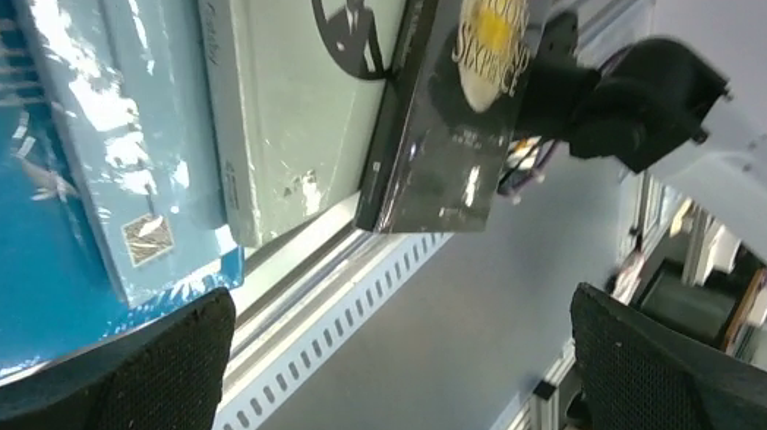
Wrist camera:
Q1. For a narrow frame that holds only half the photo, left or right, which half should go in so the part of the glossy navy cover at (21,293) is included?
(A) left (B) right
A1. A

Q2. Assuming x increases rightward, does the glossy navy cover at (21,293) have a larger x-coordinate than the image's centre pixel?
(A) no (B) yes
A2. A

